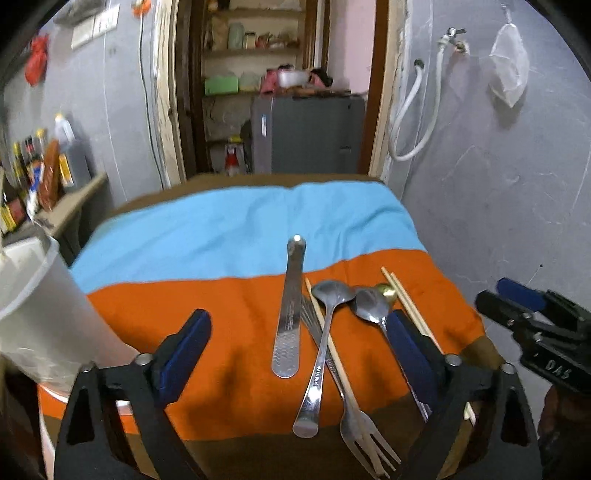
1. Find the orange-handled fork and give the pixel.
Orange-handled fork not found.
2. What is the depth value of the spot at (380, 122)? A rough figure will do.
68 cm.
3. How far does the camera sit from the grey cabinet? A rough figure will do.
96 cm.
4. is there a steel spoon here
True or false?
True.
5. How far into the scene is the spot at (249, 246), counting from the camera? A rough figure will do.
26 cm.
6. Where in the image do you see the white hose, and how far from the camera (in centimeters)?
(404, 112), 50 cm
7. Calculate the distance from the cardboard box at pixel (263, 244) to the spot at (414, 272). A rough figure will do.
Not visible.
